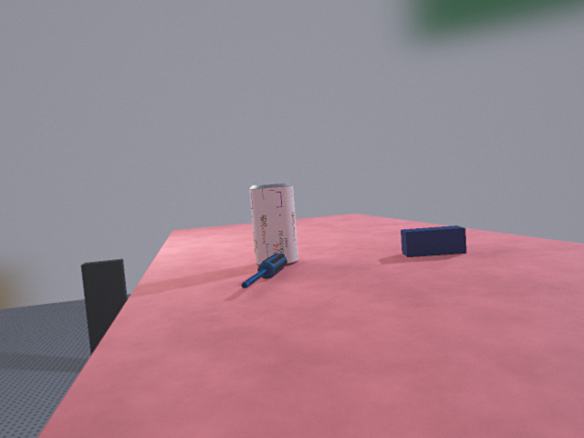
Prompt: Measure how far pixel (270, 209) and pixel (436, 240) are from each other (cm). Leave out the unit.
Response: 24.6

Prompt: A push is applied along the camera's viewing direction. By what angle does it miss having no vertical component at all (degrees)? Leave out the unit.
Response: 4

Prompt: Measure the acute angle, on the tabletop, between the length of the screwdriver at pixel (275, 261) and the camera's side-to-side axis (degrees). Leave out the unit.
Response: 76

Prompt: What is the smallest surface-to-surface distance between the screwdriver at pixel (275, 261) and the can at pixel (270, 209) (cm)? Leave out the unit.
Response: 0.7

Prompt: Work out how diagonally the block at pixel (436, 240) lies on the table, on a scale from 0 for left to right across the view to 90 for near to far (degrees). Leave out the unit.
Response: 3

